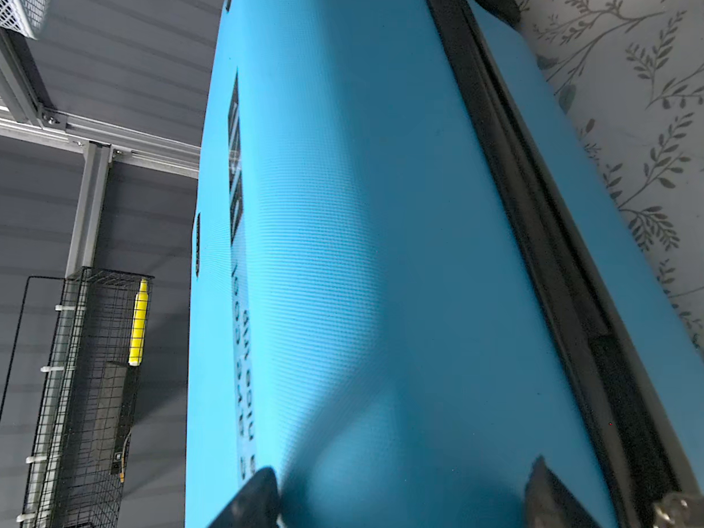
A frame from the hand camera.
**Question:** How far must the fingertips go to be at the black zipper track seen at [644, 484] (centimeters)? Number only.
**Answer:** 8

